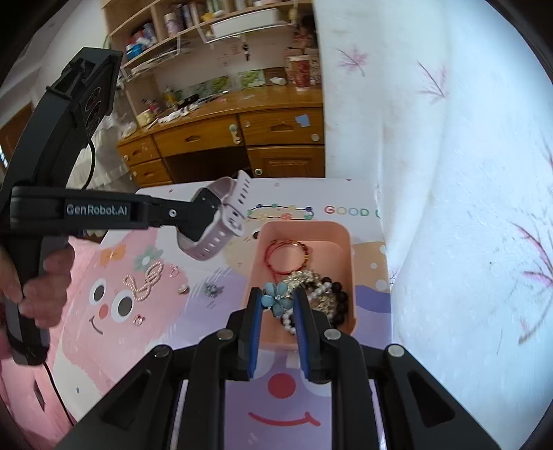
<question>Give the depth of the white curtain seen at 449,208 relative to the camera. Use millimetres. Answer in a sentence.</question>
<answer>The white curtain seen at 449,208 lies at roughly 92 millimetres from the camera.</answer>
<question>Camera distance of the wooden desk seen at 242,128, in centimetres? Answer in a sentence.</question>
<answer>In camera coordinates, the wooden desk seen at 242,128 has a depth of 76.2 centimetres.</answer>
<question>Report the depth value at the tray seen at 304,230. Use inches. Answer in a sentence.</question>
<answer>In this image, the depth of the tray seen at 304,230 is roughly 12.5 inches.</answer>
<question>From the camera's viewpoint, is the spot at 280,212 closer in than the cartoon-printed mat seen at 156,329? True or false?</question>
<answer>false</answer>
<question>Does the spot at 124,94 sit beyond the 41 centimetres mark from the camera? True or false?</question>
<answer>true</answer>
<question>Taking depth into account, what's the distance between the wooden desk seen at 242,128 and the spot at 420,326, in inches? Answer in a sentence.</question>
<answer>A string stretched from the wooden desk seen at 242,128 to the spot at 420,326 would measure 33.5 inches.</answer>
